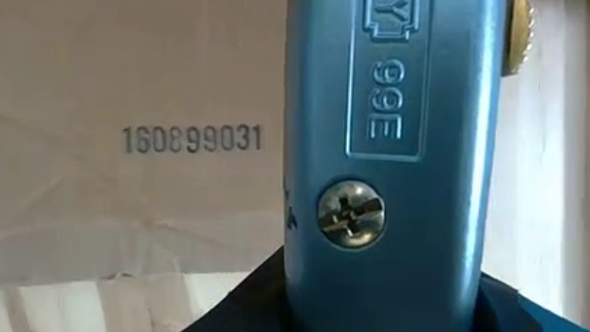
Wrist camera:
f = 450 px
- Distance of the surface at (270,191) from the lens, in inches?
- 9 inches
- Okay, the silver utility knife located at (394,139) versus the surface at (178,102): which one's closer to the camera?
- The silver utility knife located at (394,139)
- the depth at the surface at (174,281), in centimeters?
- 23 centimeters
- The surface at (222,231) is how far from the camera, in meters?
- 0.22 meters
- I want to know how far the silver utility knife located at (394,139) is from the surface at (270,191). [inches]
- 6 inches
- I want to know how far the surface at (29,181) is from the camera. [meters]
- 0.20 meters
